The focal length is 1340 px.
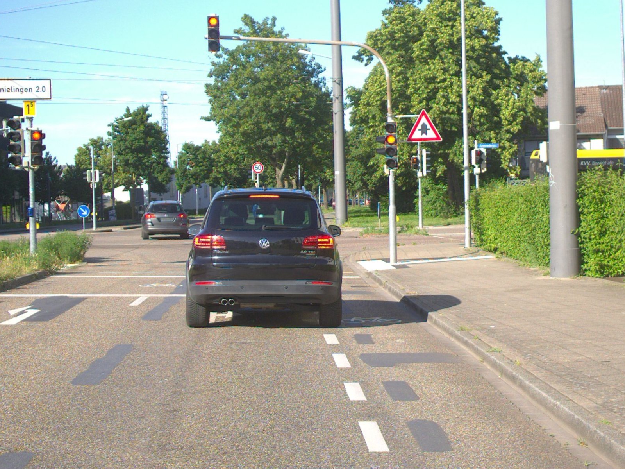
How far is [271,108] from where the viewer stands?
77.6m

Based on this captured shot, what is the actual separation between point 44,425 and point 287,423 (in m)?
1.64

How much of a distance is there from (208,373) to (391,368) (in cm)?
168

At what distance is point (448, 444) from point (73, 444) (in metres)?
2.35

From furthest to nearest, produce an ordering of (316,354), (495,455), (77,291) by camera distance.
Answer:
(77,291)
(316,354)
(495,455)

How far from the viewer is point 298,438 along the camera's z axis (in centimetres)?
856

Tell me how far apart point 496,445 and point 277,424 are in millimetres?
1604

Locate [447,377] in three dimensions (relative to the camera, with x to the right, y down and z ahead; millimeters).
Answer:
(1156, 1219, 11478)

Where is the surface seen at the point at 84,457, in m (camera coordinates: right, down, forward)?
(-1.35, 1.31, 7.97)

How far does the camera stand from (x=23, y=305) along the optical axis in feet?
63.2

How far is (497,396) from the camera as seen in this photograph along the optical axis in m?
10.4

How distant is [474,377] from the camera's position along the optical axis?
11.4m

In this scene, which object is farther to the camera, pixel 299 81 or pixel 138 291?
pixel 299 81

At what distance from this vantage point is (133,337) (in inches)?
581

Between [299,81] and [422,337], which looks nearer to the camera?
[422,337]

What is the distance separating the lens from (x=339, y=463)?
7849mm

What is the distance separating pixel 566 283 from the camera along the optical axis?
2148 centimetres

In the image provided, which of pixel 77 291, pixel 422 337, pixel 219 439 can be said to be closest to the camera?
pixel 219 439

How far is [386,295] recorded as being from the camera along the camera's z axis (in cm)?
2201

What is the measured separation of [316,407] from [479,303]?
8527mm

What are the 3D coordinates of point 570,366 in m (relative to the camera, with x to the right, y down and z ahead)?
(2.15, 1.10, 11.15)

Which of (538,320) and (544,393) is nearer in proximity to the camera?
(544,393)

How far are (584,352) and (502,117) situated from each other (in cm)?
4888
